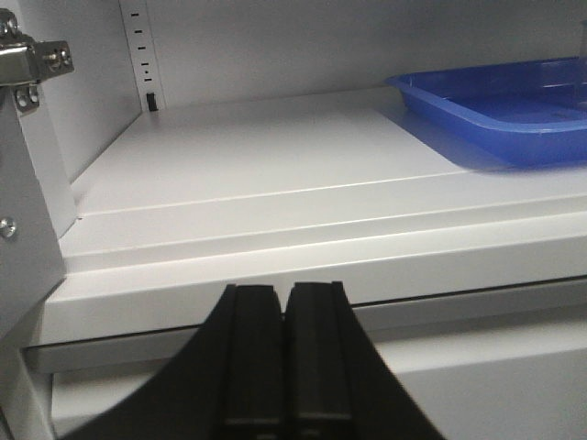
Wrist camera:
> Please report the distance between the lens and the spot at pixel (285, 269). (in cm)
Estimated at 22.4 cm.
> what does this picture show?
A nearly empty white shelf in a cabinet with a blue plastic container on the right and a dark gripper in front.
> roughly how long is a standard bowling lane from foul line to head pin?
It's about 18.3 metres, or 60 feet.
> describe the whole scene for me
The view is into a pale cabinet or shelving unit with a mostly empty shelf. A blue, shallow plastic container sits at the right, and there's a metal hinge-like fitting at the upper left. Dark gripper fingers stick up from the bottom of the frame.
